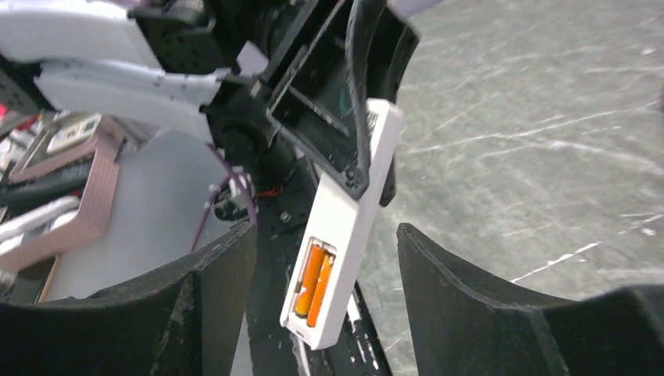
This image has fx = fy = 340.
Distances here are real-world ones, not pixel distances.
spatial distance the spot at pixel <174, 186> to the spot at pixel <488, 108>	48.2 centimeters
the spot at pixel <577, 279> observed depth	29.0 centimeters
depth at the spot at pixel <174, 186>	54.6 centimeters
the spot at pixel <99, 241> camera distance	52.6 centimeters
